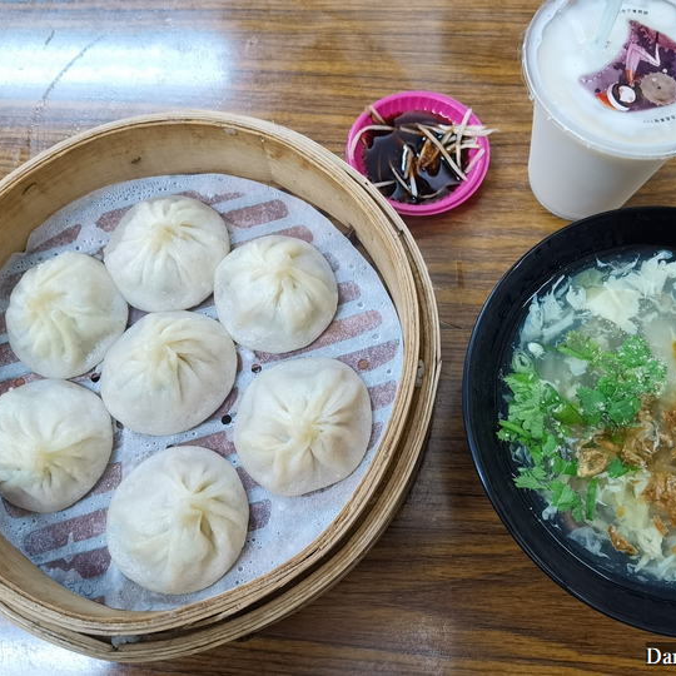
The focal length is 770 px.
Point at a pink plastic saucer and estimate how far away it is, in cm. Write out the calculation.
Location: (437, 109)
Opposite edges: (376, 102), (472, 193)
Size in pixels = sqrt((472 - 376)^2 + (193 - 102)^2) = 132 px
Real size: about 6.7 cm
Depth = focal length * real size / size in pixels = 770 * 6.7 / 132 = 39.1 cm
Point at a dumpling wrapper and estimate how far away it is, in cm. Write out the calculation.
Location: (178, 521)
Opposite edges: (134, 580), (223, 458)
Size in pixels = sqrt((223 - 134)^2 + (580 - 458)^2) = 151 px
Real size: about 6.2 cm
Depth = focal length * real size / size in pixels = 770 * 6.2 / 151 = 31.6 cm
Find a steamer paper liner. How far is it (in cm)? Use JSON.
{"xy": [87, 520], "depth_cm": 33.2}
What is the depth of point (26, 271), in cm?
35.7
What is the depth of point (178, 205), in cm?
35.6
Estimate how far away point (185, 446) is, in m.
0.340
